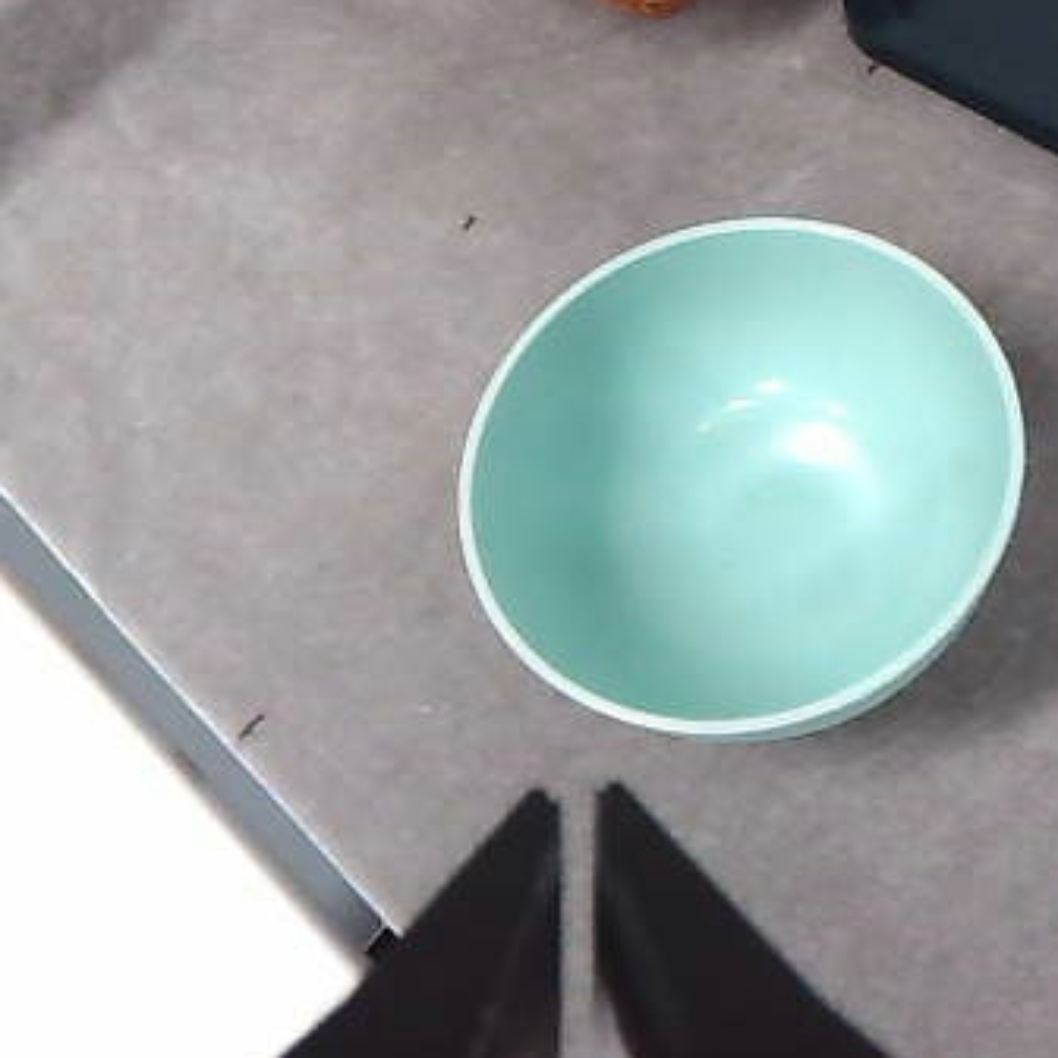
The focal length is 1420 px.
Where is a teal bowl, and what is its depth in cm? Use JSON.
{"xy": [741, 470], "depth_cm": 35.0}
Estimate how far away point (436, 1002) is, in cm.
8.5
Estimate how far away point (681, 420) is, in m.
0.349
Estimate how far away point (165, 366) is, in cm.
42.9
